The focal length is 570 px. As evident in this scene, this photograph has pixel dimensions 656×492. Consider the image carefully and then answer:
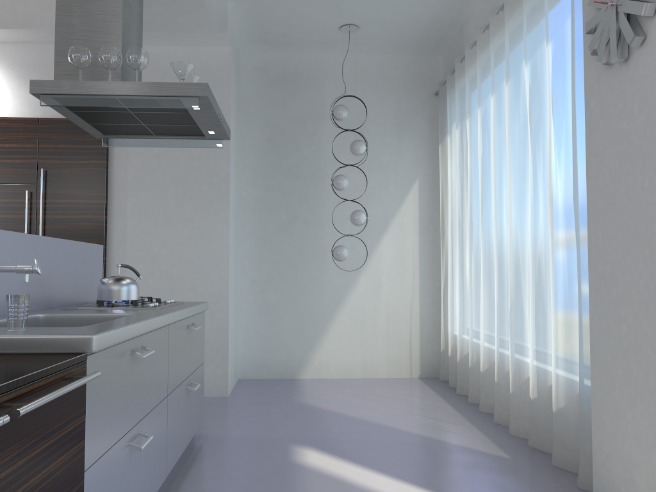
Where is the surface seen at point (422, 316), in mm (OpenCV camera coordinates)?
(1014, 753, 6098)

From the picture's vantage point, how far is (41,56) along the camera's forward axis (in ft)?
17.0

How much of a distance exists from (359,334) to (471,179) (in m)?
2.13

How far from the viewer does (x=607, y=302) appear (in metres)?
2.61

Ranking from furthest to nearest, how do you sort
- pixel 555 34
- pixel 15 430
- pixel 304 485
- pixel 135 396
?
pixel 555 34 → pixel 304 485 → pixel 135 396 → pixel 15 430

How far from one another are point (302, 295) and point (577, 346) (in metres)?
3.35

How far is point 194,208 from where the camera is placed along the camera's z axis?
17.0 ft

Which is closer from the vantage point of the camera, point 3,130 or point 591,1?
point 591,1

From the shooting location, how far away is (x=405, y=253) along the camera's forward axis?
6.12 meters

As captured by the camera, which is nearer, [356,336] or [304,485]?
[304,485]

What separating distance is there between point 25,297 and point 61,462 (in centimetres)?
59

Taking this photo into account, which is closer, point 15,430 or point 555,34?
point 15,430

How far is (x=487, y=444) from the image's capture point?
3.67 m

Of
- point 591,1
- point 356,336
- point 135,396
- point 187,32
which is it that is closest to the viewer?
point 135,396

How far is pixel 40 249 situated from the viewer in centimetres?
298

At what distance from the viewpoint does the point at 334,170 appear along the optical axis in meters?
6.13

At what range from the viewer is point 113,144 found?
3.88 metres

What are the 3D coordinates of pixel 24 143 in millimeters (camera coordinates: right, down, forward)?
(-2706, -911, 5067)

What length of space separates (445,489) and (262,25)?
14.5ft

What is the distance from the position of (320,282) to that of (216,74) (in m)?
2.33

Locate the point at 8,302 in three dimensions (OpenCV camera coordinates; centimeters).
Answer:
(-105, 18, 186)

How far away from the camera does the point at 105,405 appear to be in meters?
1.92

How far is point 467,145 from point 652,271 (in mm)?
3029
